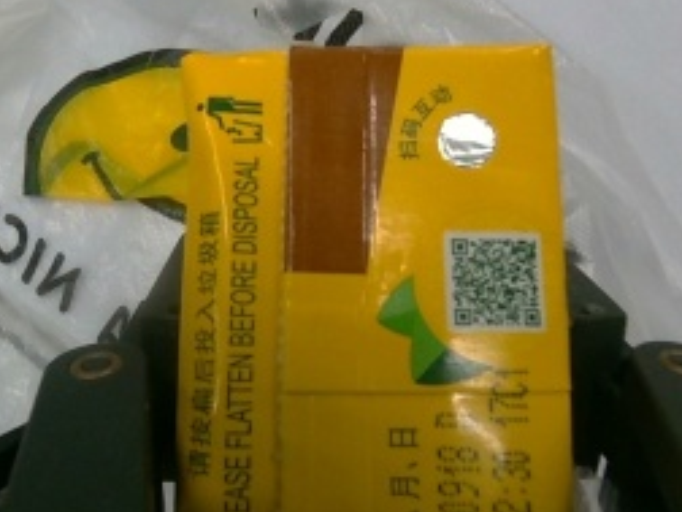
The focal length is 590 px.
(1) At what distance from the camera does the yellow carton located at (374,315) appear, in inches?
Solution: 2.8 inches
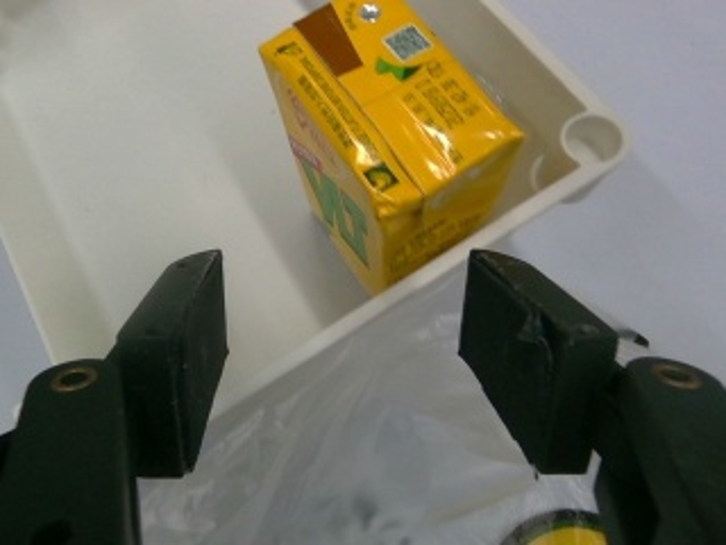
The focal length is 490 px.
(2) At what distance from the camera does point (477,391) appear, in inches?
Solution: 7.8 inches
